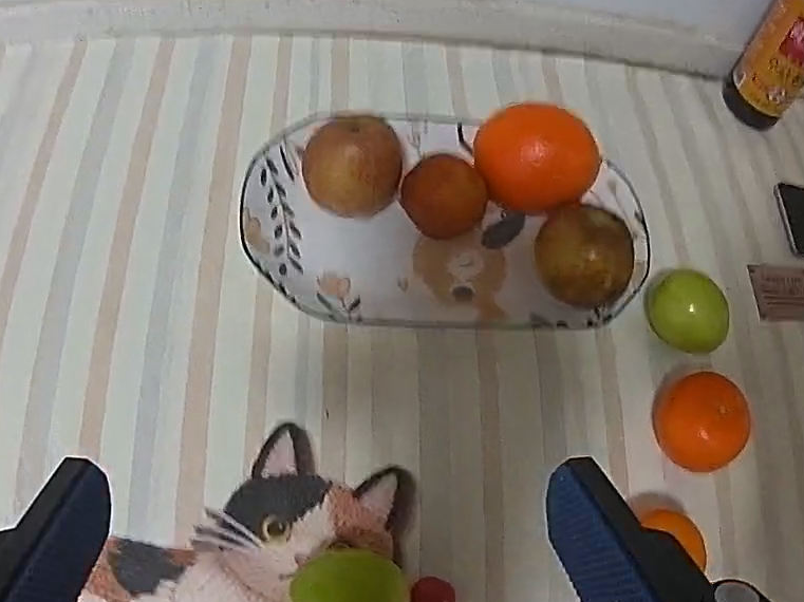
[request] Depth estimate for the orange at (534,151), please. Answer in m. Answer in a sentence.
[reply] The distance from the camera to the orange at (534,151) is 0.380 m.
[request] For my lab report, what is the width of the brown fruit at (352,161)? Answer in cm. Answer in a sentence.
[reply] For the brown fruit at (352,161), the width is 6.2 cm.
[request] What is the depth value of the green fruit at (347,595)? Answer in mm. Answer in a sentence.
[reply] Relative to the camera, the green fruit at (347,595) sits at a depth of 290 mm.
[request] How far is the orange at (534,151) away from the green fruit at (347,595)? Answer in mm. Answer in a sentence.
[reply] From the orange at (534,151) to the green fruit at (347,595) it is 277 mm.
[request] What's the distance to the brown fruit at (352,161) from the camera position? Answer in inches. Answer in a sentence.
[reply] The brown fruit at (352,161) appears at a camera distance of 15.2 in.
